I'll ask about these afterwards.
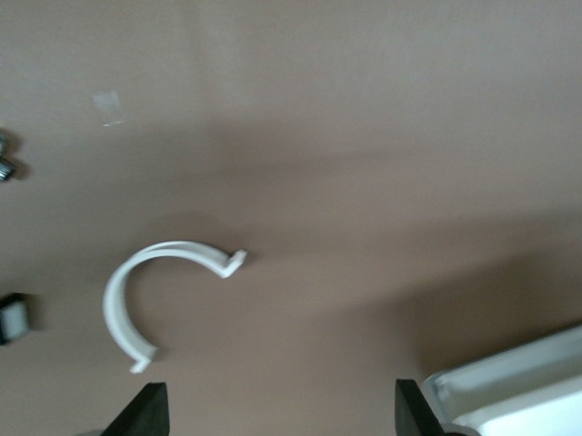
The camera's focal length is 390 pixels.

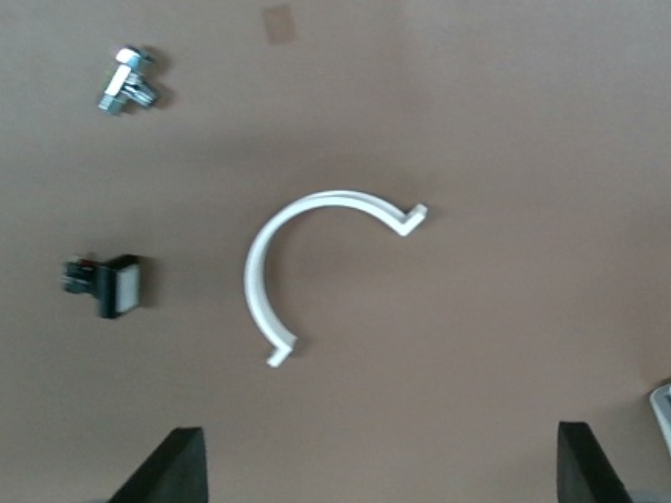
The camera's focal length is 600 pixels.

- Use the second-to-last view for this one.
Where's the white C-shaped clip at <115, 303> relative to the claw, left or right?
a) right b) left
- b
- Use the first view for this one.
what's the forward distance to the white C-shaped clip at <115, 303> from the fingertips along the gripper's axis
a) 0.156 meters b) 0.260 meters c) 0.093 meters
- b
